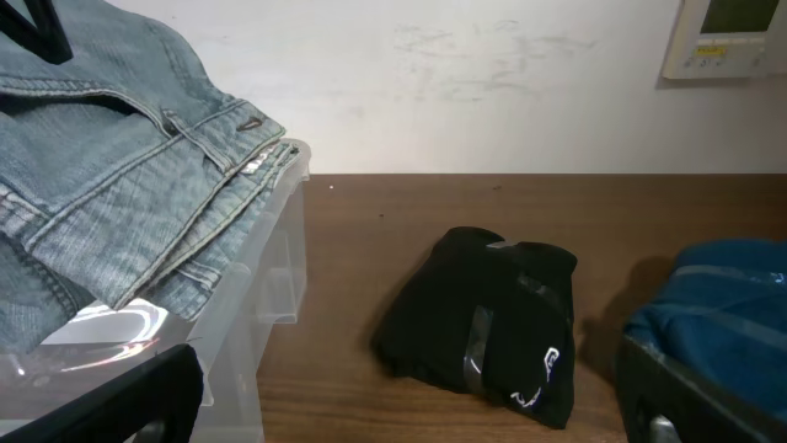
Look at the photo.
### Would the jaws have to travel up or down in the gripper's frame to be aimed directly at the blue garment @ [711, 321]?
down

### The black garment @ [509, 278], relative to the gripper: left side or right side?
right

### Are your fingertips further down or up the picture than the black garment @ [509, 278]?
Down.

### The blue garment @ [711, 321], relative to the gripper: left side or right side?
right

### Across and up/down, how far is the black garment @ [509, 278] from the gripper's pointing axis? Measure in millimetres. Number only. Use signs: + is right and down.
[91, 98]

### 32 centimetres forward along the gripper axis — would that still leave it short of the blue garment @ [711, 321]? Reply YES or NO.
NO.

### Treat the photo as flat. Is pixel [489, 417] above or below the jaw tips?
Below.

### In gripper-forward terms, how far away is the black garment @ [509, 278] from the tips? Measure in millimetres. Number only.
191

